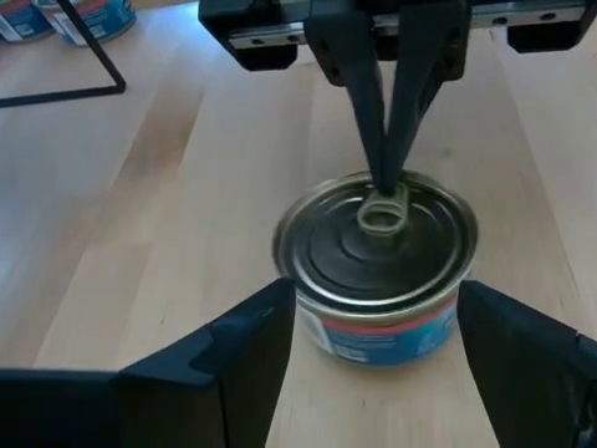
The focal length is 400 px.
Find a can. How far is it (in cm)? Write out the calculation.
Position in the image: (377, 279)
Edge pixels: (277, 268), (470, 268)
Size in the image = 470 - 277 = 193 px
Physical size ≈ 7.8 cm
Depth = focal length × physical size / size in the image = 400 × 7.8 / 193 = 16.2 cm
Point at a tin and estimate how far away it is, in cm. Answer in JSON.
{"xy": [15, 19], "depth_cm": 41.8}
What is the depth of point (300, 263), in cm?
16.9
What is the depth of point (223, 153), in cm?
28.4
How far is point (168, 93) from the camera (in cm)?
33.8
